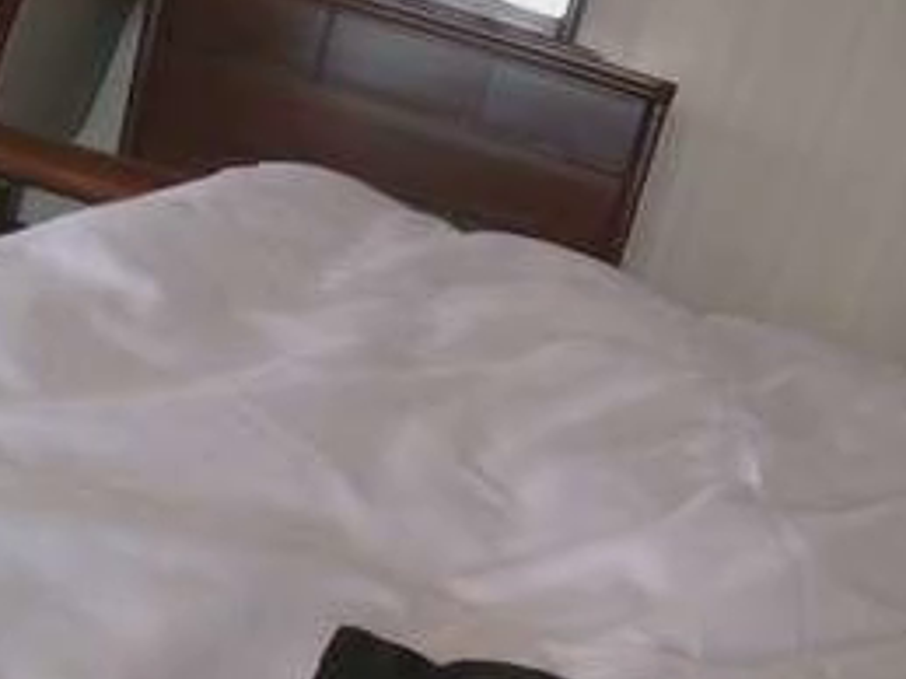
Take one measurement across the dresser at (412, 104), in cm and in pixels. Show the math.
Real size ≈ 115.3 cm
Opposite edges: (140, 46), (653, 156)
Size in the image = √((653 - 140)² + (156 - 46)²) = 525 px
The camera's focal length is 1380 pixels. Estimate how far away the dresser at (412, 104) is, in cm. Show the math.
Distance from the camera = focal length × real size / size in the image = 1380 × 115.3 / 525 = 303.1 cm
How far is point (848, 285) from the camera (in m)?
3.606
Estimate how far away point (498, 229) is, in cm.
311.9
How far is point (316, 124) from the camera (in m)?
3.045
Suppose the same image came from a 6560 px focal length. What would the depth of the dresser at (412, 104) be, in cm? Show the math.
Distance from the camera = focal length × real size / size in the image = 6560 × 115.3 / 525 = 1440.7 cm
